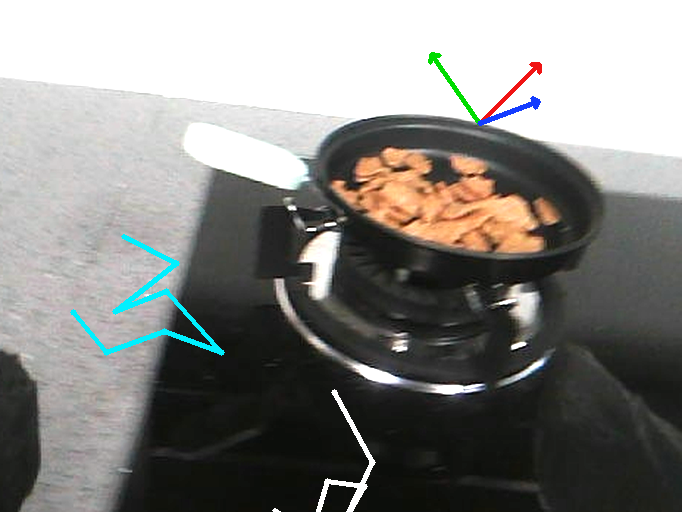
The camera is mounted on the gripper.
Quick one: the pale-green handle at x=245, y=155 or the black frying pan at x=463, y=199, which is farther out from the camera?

black frying pan

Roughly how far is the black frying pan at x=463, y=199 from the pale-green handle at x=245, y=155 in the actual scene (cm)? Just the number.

14.2

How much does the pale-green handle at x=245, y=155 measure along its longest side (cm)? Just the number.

6.4

